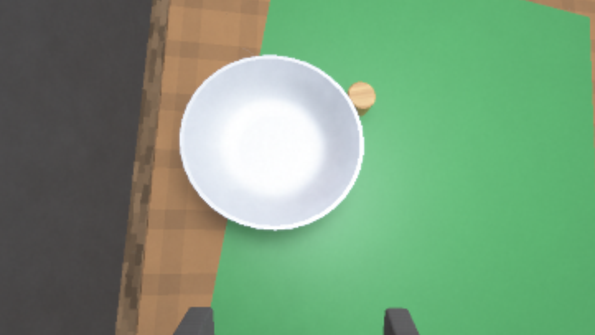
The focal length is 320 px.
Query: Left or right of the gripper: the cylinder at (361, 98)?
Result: right
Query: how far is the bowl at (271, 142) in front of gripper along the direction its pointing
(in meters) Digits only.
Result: 0.204
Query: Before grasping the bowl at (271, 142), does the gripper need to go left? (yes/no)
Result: yes
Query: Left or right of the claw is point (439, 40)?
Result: right
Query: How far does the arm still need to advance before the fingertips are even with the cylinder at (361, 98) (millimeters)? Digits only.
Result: 215
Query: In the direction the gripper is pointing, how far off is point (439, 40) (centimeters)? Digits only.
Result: 28.3
